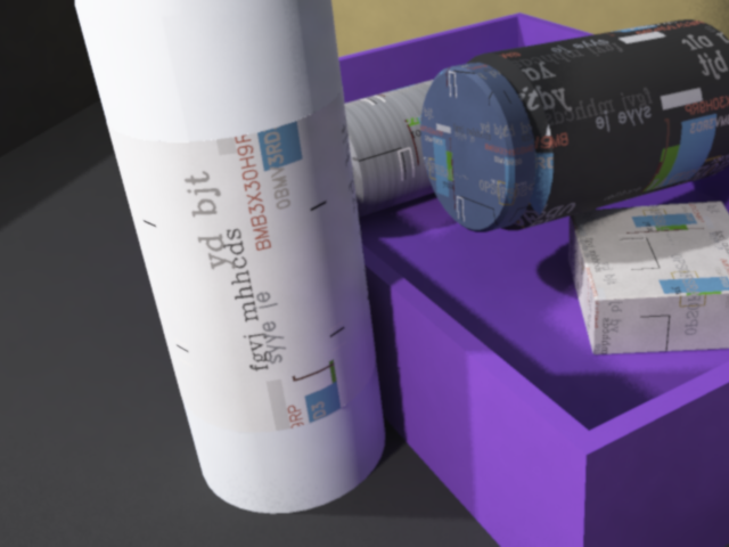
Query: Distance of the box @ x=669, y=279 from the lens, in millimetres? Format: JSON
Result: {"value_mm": 375}
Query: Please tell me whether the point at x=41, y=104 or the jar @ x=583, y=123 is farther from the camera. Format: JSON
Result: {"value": "point at x=41, y=104"}
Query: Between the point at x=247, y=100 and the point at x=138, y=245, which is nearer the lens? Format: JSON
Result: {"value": "point at x=247, y=100"}
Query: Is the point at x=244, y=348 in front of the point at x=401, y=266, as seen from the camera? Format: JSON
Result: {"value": true}
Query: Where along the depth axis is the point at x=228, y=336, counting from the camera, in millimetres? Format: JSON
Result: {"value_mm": 287}
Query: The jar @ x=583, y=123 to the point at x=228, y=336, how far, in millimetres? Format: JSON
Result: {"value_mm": 190}
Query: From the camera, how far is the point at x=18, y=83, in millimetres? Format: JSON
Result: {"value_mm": 702}
